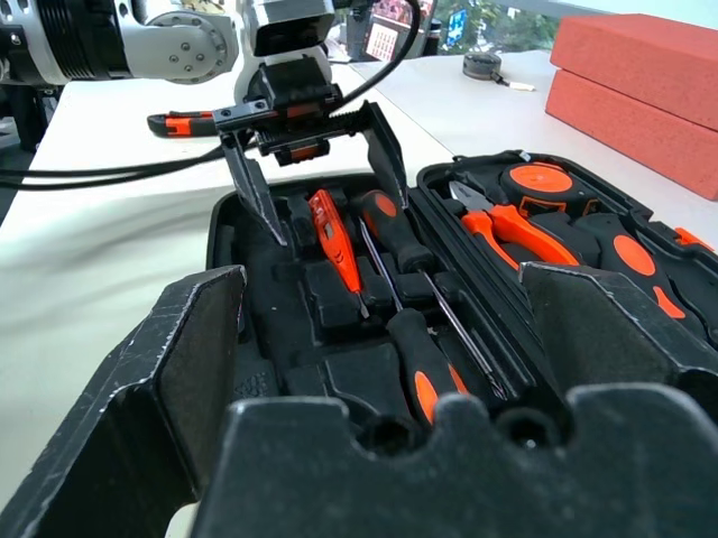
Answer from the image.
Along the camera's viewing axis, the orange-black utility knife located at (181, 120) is 441mm out.
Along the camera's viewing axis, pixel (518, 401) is 199mm out.
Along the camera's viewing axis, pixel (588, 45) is 450mm out.
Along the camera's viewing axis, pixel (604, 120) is 451mm out.
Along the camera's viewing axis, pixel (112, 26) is 259mm out.
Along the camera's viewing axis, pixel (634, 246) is 274mm out.
